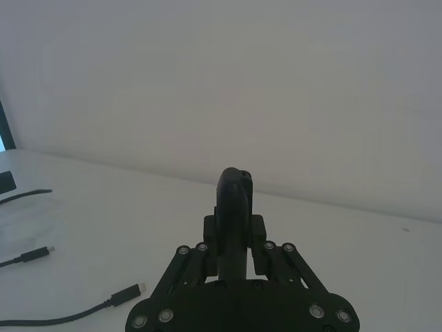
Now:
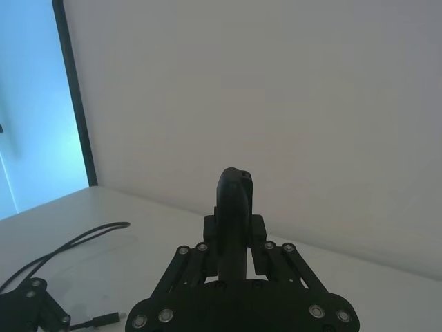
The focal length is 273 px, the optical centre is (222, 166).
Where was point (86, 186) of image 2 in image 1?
[3, 150]
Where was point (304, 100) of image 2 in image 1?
[213, 57]
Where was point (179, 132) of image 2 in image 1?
[101, 89]
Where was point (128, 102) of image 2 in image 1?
[42, 57]
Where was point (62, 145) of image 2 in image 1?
out of view
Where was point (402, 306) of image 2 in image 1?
[285, 219]
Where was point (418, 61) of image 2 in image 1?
[298, 26]
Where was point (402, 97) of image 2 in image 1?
[288, 56]
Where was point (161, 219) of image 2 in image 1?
[89, 174]
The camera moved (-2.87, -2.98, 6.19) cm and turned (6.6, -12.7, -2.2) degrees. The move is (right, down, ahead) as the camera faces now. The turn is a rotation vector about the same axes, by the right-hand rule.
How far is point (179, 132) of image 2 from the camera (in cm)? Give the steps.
Same point in image 1: (101, 89)
Lens distortion: small
With the camera's turn undone = (101, 89) rotated by (-6.6, 12.7, 2.2) degrees = (172, 123)
Disparity in y = 123 - 132 = -9 px, too small to triangulate
Estimated depth ≈ 54.9 cm
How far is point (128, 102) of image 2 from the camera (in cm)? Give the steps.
Same point in image 1: (42, 57)
Lens distortion: small
With the camera's turn undone = (42, 57) rotated by (-6.6, 12.7, 2.2) degrees = (126, 97)
Disparity in y = 97 - 102 = -5 px, too small to triangulate
Estimated depth ≈ 60.2 cm
